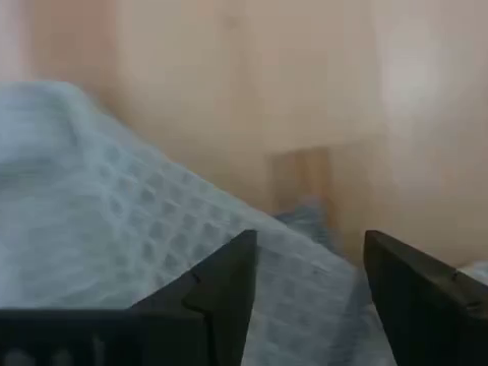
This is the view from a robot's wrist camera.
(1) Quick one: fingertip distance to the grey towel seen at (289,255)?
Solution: 0.9 centimetres
